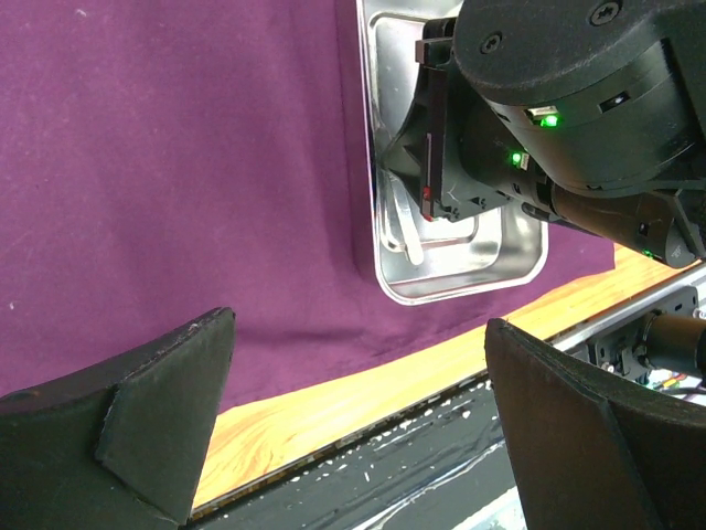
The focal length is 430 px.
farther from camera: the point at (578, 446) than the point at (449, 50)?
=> no
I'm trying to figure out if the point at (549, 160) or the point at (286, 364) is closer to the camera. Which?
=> the point at (549, 160)
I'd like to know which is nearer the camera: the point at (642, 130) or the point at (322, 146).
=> the point at (642, 130)
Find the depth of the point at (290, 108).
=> approx. 0.285 m
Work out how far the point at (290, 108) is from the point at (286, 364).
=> approx. 0.170 m
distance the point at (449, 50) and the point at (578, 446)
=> approx. 0.172 m
